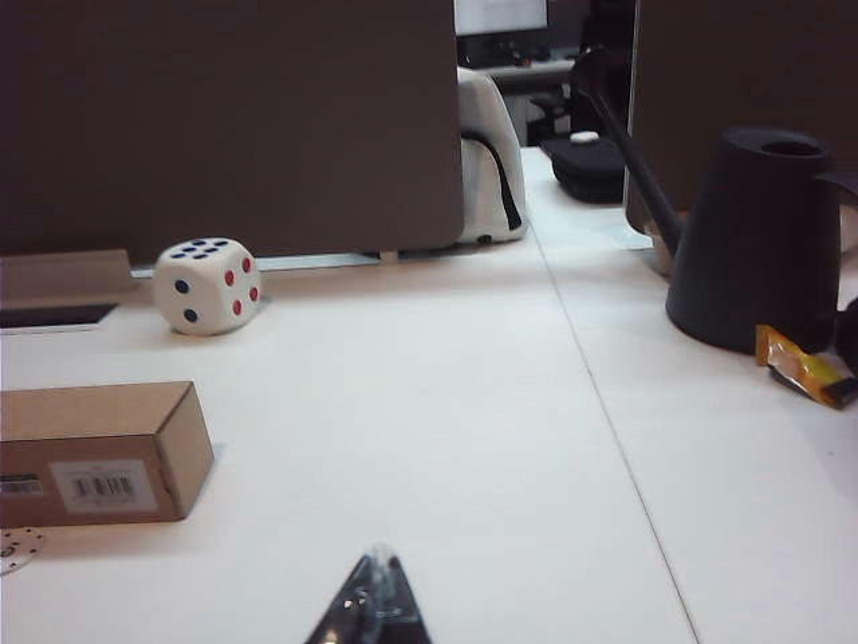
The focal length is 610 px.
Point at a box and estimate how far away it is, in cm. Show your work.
Location: (94, 450)
Endpoints: (102, 386), (107, 521)
Size in the image = √((107 − 102)² + (521 − 386)²) = 135 px
Actual size ≈ 9.0 cm
Distance from the camera = focal length × actual size ÷ size in the image = 610 × 9.0 ÷ 135 = 40.7 cm
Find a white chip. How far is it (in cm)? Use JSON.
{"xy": [15, 549], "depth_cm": 38.3}
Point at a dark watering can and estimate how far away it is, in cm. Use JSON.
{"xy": [758, 235], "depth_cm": 51.1}
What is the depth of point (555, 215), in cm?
95.0
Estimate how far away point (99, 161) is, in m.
0.735
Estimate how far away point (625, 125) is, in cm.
70.2
